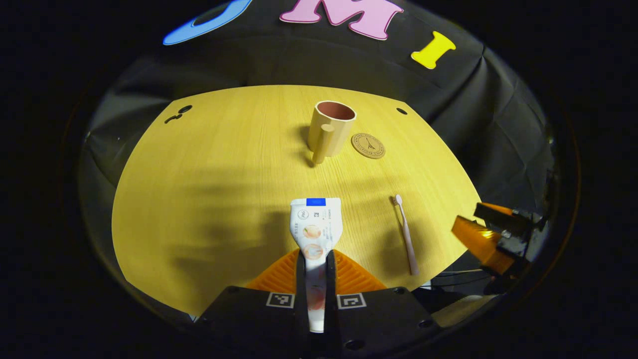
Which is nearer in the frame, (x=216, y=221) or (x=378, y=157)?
(x=216, y=221)

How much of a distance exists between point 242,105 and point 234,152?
0.698 feet

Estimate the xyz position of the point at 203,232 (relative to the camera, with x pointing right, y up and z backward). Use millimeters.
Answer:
(-178, -85, -192)

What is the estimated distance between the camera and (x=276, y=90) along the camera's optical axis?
445 millimetres

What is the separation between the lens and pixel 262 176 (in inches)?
10.52

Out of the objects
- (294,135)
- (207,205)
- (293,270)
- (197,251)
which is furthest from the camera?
(294,135)

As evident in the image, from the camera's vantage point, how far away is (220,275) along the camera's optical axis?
16.3 cm

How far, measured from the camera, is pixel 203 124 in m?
0.31

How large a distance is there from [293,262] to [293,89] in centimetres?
57.2

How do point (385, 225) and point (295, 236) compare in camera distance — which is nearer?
point (295, 236)

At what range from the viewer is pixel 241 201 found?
236 mm

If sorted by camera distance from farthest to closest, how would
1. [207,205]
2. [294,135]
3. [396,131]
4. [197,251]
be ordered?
[396,131], [294,135], [207,205], [197,251]

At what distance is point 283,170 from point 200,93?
0.54 m

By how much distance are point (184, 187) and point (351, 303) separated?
314mm

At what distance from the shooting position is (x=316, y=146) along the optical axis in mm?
251

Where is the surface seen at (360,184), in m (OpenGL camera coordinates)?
(0.082, -0.001, -0.298)

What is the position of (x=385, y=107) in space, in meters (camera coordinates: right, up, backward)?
(0.270, 0.348, -0.529)

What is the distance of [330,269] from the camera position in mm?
97

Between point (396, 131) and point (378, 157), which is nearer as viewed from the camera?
point (378, 157)

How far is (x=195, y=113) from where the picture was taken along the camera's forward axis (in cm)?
32.7

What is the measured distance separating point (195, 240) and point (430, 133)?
0.81m

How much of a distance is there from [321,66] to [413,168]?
486 mm

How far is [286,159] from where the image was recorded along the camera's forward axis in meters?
0.30
